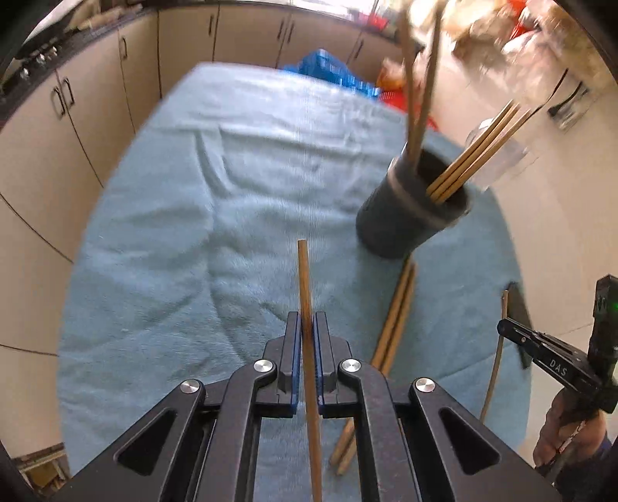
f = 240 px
1. Who's closer to the camera, pixel column 318, row 307 or the wooden chopstick at pixel column 303, row 278?
A. the wooden chopstick at pixel column 303, row 278
B. pixel column 318, row 307
A
2. Between pixel column 348, row 139 and the blue cloth at pixel column 192, row 231, which is further from where the shot was taken?
A. the blue cloth at pixel column 192, row 231
B. pixel column 348, row 139
B
3. Quick check: how far is the dark utensil holder at pixel column 409, row 216 from the wooden chopstick at pixel column 303, row 278?
A. 11.2 centimeters
B. 19.7 centimeters
A
4. Looking at this photo, is pixel column 223, row 202 or the dark utensil holder at pixel column 409, row 216 farther from where the picture was taken?
A. pixel column 223, row 202
B. the dark utensil holder at pixel column 409, row 216
A
5. In the actual world, pixel column 223, row 202 is how far from pixel column 316, row 146?
A. 7.3 centimeters
B. 10.5 centimeters
C. 15.0 centimeters
D. 5.1 centimeters
C
6. please estimate depth for pixel column 314, row 167
A. 5.9 centimeters
B. 27.0 centimeters
C. 12.6 centimeters
D. 57.6 centimeters
B
